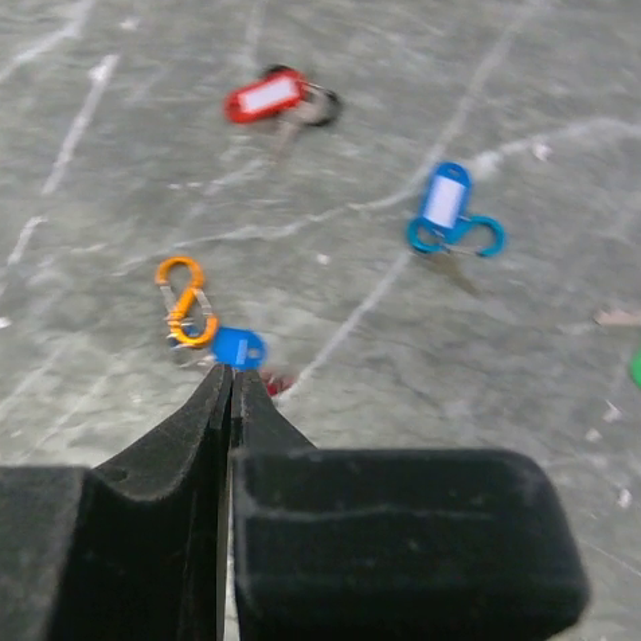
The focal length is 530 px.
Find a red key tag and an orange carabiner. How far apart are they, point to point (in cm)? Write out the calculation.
Red key tag: at (277, 93), depth ≈ 29.9 cm
Orange carabiner: at (179, 308), depth ≈ 27.5 cm
Difference across the image ≈ 13.3 cm
Depth difference = 29.9 − 27.5 = 2.4 cm
Total distance = √(difference across the image² + depth difference²) = √(13.3² + 2.4²) = 13.5 cm
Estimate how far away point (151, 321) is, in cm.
28.1
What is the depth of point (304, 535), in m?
0.038
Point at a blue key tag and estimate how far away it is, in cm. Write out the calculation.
Location: (238, 348)
Edge pixels: (211, 345), (265, 352)
Apparent size = √((265 − 211)² + (352 − 345)²) = 54 px
True size ≈ 2.9 cm
Distance from the camera = focal length × true size ÷ apparent size = 530 × 2.9 ÷ 54 = 28.5 cm
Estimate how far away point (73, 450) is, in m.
0.267
